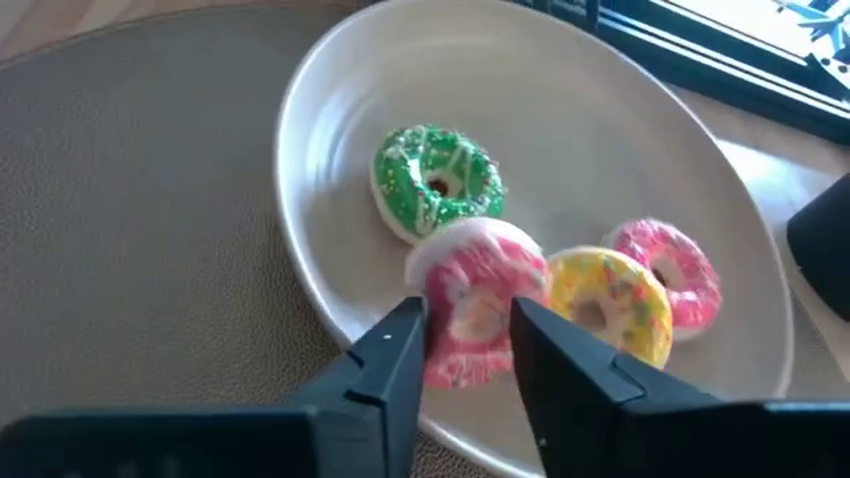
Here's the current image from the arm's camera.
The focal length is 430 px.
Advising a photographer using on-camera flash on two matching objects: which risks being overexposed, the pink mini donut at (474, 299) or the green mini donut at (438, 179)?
The pink mini donut.

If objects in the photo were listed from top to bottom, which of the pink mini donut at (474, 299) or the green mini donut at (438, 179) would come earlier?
The green mini donut.

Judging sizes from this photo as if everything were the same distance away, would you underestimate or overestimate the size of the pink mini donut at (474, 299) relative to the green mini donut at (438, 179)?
Overestimate.

